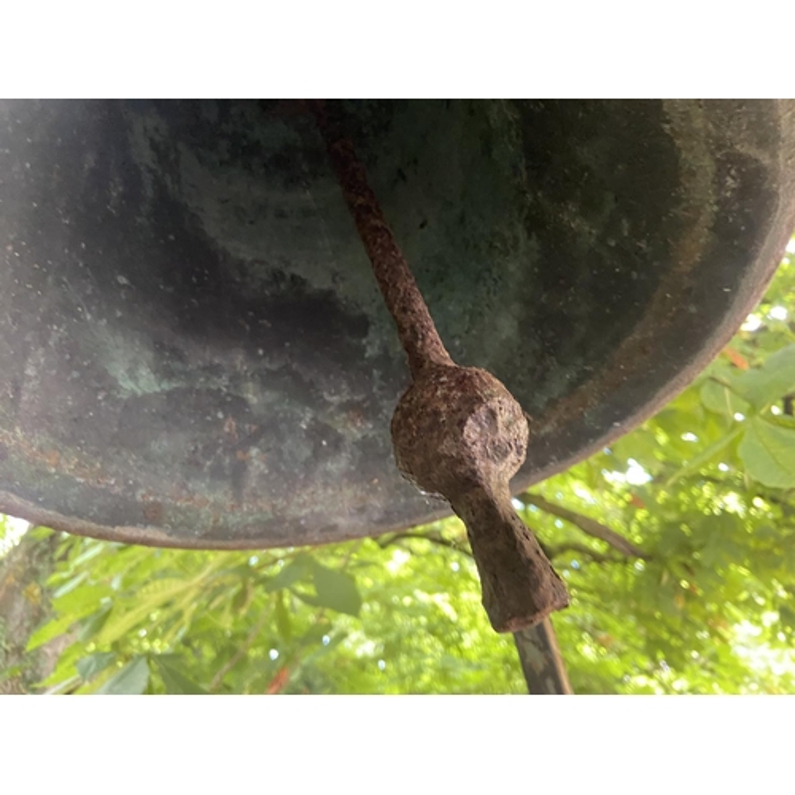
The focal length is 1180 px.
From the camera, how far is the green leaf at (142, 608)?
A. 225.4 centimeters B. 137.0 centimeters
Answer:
B. 137.0 centimeters
